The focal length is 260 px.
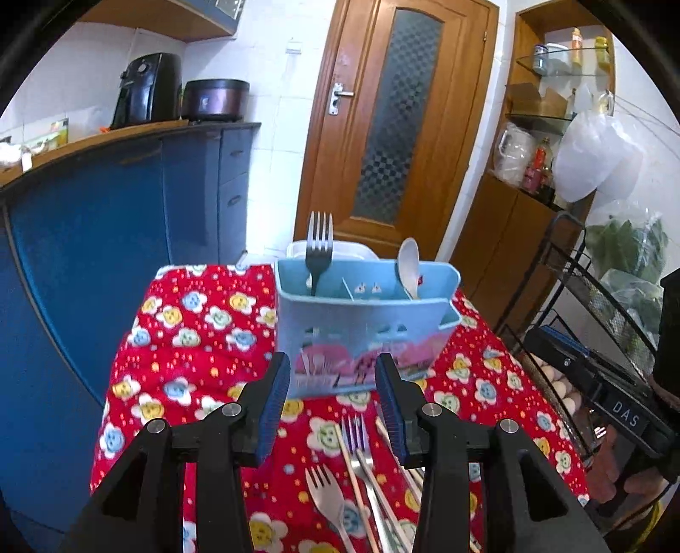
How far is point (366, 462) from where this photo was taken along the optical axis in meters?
0.208

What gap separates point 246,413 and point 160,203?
2.392ft

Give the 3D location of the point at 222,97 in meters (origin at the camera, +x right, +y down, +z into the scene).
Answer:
(-0.471, -0.810, 0.800)

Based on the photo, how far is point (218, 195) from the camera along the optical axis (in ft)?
3.183

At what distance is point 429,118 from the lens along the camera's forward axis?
107.6 cm

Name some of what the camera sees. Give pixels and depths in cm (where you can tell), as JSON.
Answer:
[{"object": "wooden door", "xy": [395, 119], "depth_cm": 110.4}, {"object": "red flowered tablecloth", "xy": [191, 340], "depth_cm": 29.8}, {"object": "light blue utensil caddy", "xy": [366, 323], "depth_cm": 20.9}, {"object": "metal fork", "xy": [320, 249], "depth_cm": 23.1}, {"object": "white spoon", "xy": [409, 264], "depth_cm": 25.0}, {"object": "white basket", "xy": [340, 249]}]

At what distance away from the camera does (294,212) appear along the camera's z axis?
1429 mm

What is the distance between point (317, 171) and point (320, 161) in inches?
2.21

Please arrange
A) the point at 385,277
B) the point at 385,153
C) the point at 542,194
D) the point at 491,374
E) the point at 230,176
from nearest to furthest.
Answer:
the point at 385,277, the point at 491,374, the point at 542,194, the point at 230,176, the point at 385,153

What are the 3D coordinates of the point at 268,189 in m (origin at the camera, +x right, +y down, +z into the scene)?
(-0.364, -0.560, 1.342)

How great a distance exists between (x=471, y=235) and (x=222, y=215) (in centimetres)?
120.6

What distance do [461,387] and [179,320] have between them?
387mm

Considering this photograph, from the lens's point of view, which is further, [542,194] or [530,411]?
[542,194]

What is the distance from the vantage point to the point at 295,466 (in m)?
0.198

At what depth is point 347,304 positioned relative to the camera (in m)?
0.193

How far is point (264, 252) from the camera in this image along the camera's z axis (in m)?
1.573

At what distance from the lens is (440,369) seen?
33.1cm

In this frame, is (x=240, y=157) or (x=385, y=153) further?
(x=385, y=153)
